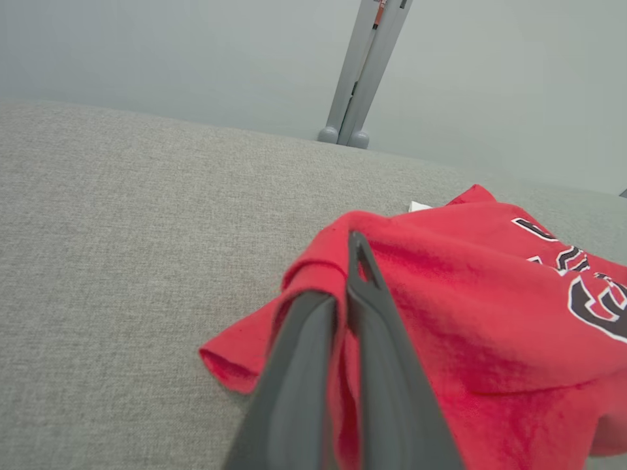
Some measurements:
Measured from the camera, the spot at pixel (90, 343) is 157 millimetres away.
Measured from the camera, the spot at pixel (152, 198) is 224 millimetres away.
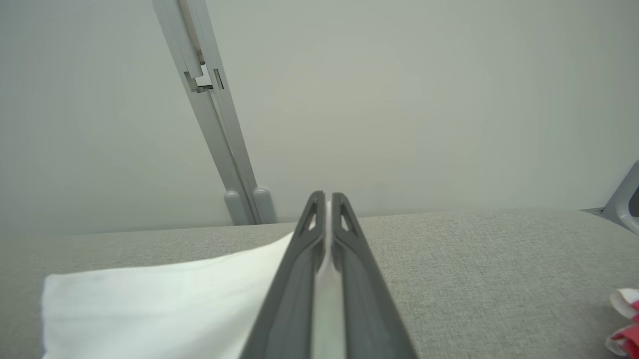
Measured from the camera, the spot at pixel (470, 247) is 253 millimetres away.
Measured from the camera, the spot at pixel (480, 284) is 213 millimetres away.
